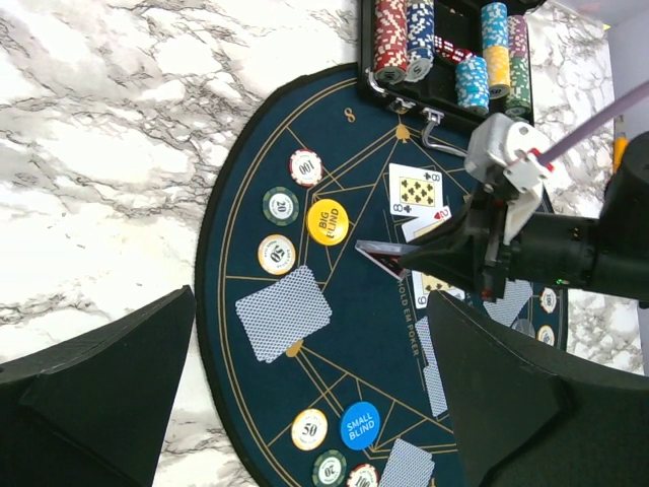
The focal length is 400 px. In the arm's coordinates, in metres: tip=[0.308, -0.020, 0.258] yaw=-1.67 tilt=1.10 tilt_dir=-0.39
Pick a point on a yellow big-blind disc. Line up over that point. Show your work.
Yellow big-blind disc: pixel (328, 222)
Spot straight below the gripper: (187, 304)
Gap right in the picture ≈ 0.140 m
Gap up in the picture ≈ 0.087 m
Picture right, in the arm's axes = (cos(yaw), sin(yaw)) = (cos(-1.67), sin(-1.67)) = (-0.099, -0.995)
Picture up, in the arm's axes = (-sin(yaw), cos(yaw)) = (0.995, -0.099)
Move = gap right · picture right + gap up · picture up = 0.140 · (-0.099, -0.995) + 0.087 · (0.995, -0.099) = (0.073, -0.148) m
New position = tip + move = (0.308, -0.020) + (0.073, -0.148) = (0.381, -0.168) m
Length of the move = √(0.073² + (-0.148)²) = 0.165 m
Lined up before the move (within 0.02 m)? 0.165 ≥ 0.02, so no
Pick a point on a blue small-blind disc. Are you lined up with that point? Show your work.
Blue small-blind disc: pixel (359, 421)
Spot straight below the gripper: (187, 304)
Gap right in the picture ≈ 0.185 m
Gap up in the picture ≈ -0.125 m
Picture right, in the arm's axes = (cos(yaw), sin(yaw)) = (cos(-1.67), sin(-1.67)) = (-0.099, -0.995)
Picture up, in the arm's axes = (-sin(yaw), cos(yaw)) = (0.995, -0.099)
Move = gap right · picture right + gap up · picture up = 0.185 · (-0.099, -0.995) + (-0.125) · (0.995, -0.099) = (-0.143, -0.172) m
New position = tip + move = (0.308, -0.020) + (-0.143, -0.172) = (0.165, -0.192) m
Length of the move = √((-0.143)² + (-0.172)²) = 0.224 m
Lined up (within 0.02 m)? 0.224 ≥ 0.02, so no
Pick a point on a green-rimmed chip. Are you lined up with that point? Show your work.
Green-rimmed chip: pixel (280, 202)
Spot straight below the gripper: (187, 304)
Gap right in the picture ≈ 0.085 m
Gap up in the picture ≈ 0.103 m
Picture right, in the arm's axes = (cos(yaw), sin(yaw)) = (cos(-1.67), sin(-1.67)) = (-0.099, -0.995)
Picture up, in the arm's axes = (-sin(yaw), cos(yaw)) = (0.995, -0.099)
Move = gap right · picture right + gap up · picture up = 0.085 · (-0.099, -0.995) + 0.103 · (0.995, -0.099) = (0.094, -0.095) m
New position = tip + move = (0.308, -0.020) + (0.094, -0.095) = (0.402, -0.115) m
Length of the move = √(0.094² + (-0.095)²) = 0.134 m
Lined up (within 0.02 m)? 0.134 ≥ 0.02, so no
